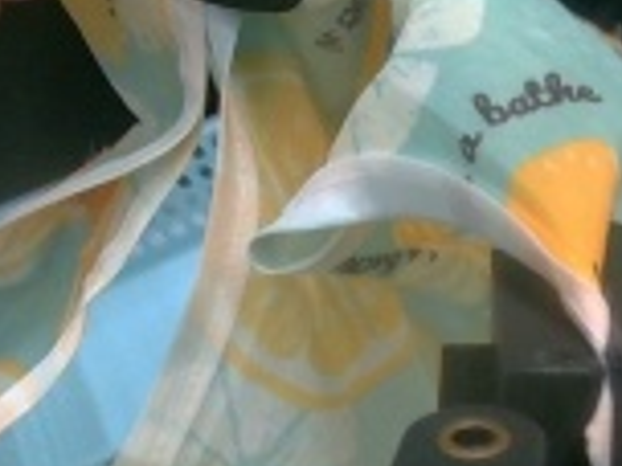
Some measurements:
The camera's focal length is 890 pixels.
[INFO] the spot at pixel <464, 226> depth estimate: 3.8 inches
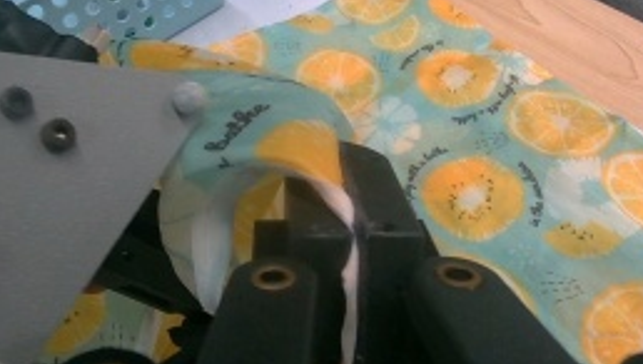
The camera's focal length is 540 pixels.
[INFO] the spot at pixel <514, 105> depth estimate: 12.0 inches
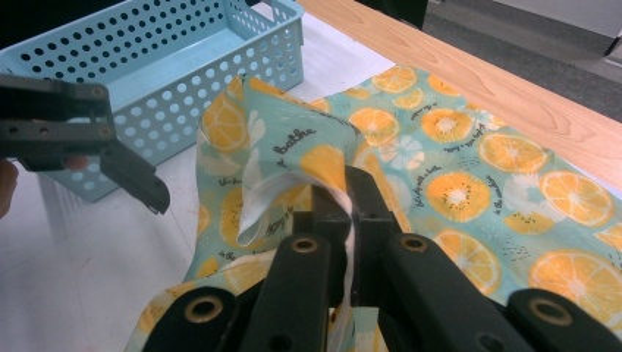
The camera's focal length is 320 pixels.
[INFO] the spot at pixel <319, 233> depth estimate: 3.2 inches
